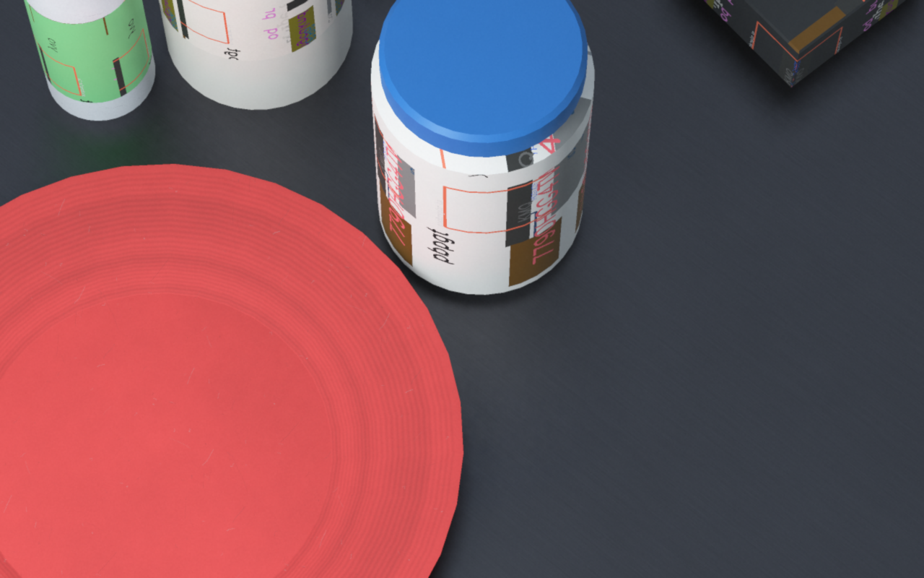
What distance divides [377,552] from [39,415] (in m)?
0.142

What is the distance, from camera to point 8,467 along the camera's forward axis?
1.036 m

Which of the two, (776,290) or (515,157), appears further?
(776,290)

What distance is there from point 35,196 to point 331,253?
4.62 inches

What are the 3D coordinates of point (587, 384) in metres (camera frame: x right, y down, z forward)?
(0.048, 0.037, 1.054)

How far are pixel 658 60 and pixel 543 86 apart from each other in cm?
16.1

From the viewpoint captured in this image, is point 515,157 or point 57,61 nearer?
point 515,157

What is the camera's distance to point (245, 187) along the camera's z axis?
42.16 inches

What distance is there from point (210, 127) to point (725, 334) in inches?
8.70

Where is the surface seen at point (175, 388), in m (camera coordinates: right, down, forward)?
(-0.109, 0.038, 1.049)

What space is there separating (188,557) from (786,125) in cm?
29.5

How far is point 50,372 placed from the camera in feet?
3.450

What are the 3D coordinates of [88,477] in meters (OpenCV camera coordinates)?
(-0.140, 0.071, 1.034)

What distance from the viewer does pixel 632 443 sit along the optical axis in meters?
1.044

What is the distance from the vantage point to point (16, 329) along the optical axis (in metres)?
1.056

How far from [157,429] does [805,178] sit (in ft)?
0.897

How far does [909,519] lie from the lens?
1.032 meters

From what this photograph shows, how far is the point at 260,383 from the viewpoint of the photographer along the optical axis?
3.445 feet

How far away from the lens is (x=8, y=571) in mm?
1018

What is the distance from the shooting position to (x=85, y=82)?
1073mm
